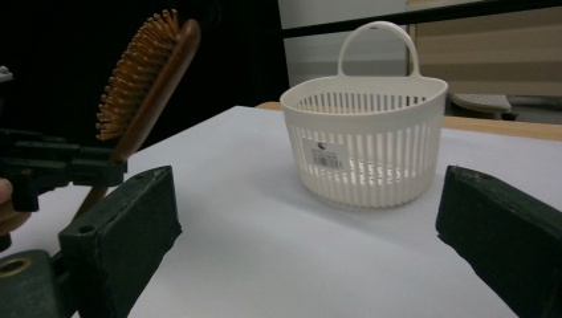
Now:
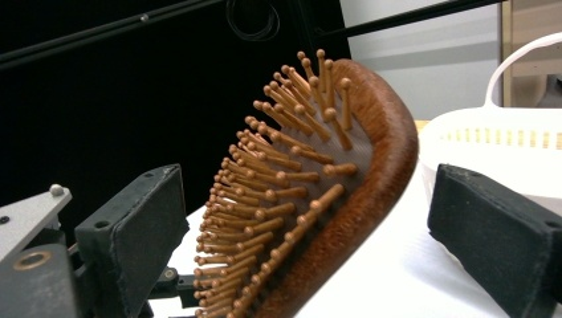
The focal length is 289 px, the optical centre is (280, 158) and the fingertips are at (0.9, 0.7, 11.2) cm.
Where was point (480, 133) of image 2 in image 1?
[330, 97]
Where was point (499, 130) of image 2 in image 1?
[345, 94]
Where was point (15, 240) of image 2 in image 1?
out of view
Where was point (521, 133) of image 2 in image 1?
[359, 96]
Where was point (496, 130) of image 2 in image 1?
[343, 94]
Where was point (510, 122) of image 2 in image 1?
[353, 87]
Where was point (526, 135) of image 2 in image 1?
[364, 98]
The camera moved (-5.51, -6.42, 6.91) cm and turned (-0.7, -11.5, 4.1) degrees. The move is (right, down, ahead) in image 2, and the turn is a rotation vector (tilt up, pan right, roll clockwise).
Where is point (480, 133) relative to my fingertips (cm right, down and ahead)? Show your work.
Same point in image 1: (330, 97)
Lens distortion: small
With the camera's turn undone = (330, 97) rotated by (0.7, 11.5, -4.1) degrees = (388, 84)
Parallax in x = 388 − 480 = -92 px
Pixels from centre = 388 − 280 = 108 px
Depth = (focal length × move right − pixels from centre × move ahead) ÷ parallax = (289 × (-5.51) − 108 × 6.91) ÷ (-92) = (-1592.39 − 746.28) ÷ (-92) = -2338.67 ÷ (-92) = 25.4 cm
Right of the camera ≈ 17.8 cm
Down from the camera ≈ -2.3 cm
From the fingertips = (right, down, depth) − fingertips = (17.8, -2.3, 25.4) − (0.9, 0.7, 11.2) = (16.9, -3.0, 14.2) cm
Is that point where the fingertips would close? no
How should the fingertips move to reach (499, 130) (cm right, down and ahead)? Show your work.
Same point in image 1: (345, 94)
Lens distortion: small
With the camera's turn undone = (345, 94) rotated by (0.7, 11.5, -4.1) degrees = (405, 79)
Parallax in x = 405 − 499 = -94 px
Pixels from centre = 405 − 280 = 125 px
Depth = (focal length × move right − pixels from centre × move ahead) ÷ parallax = (289 × (-5.51) − 125 × 6.91) ÷ (-94) = (-1592.39 − 863.75) ÷ (-94) = -2456.14 ÷ (-94) = 26.1 cm
Right of the camera ≈ 20.0 cm
Down from the camera ≈ -2.6 cm
From the fingertips = (right, down, depth) − fingertips = (20.0, -2.6, 26.1) − (0.9, 0.7, 11.2) = (19.1, -3.3, 14.9) cm
Is that point where the fingertips would close? no
